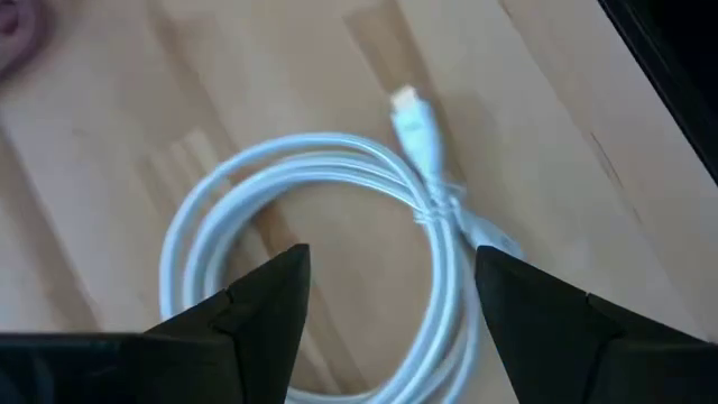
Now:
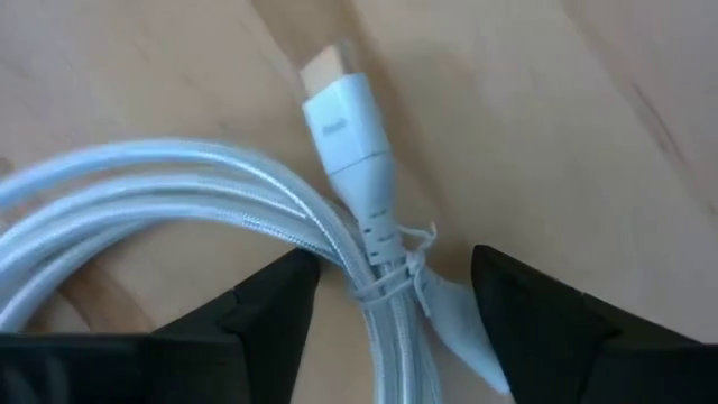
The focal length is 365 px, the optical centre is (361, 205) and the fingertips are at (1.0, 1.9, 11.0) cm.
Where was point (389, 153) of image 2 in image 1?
[444, 142]
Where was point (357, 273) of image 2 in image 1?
[423, 204]
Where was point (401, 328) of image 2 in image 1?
[447, 236]
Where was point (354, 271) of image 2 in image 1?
[422, 203]
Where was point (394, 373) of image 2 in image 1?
[443, 260]
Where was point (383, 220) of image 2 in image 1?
[437, 176]
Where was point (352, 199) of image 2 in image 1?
[421, 165]
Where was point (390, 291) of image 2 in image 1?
[442, 213]
